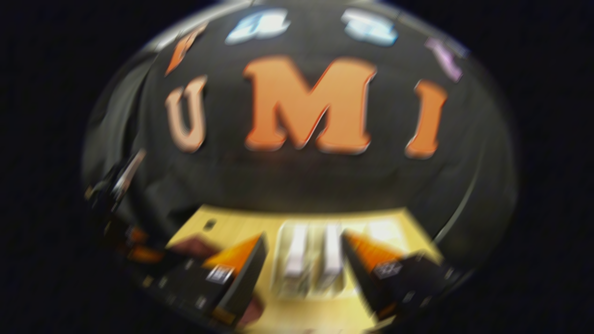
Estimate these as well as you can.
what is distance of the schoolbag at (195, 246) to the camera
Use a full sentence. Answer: In this image, the depth of the schoolbag at (195, 246) is roughly 327 millimeters.
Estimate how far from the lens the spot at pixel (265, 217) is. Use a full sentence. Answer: The spot at pixel (265, 217) lies at roughly 632 millimeters from the camera.
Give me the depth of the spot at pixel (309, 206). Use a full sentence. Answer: The estimated depth of the spot at pixel (309, 206) from the camera is 562 millimeters.
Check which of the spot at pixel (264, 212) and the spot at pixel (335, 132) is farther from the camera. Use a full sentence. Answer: Between the spot at pixel (264, 212) and the spot at pixel (335, 132), the object deeper in the scene is the spot at pixel (264, 212).
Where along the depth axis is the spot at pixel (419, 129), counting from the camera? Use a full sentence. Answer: The distance from the camera to the spot at pixel (419, 129) comes out to 343 millimeters.
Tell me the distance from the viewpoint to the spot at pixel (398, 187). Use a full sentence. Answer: From where the picture was taken, the spot at pixel (398, 187) is about 493 millimeters away.
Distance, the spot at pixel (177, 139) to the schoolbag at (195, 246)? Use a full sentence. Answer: As the crow flies, the spot at pixel (177, 139) to the schoolbag at (195, 246) is 470 millimeters.
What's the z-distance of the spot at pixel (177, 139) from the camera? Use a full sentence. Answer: Measured from the camera, the spot at pixel (177, 139) is 454 millimeters away.
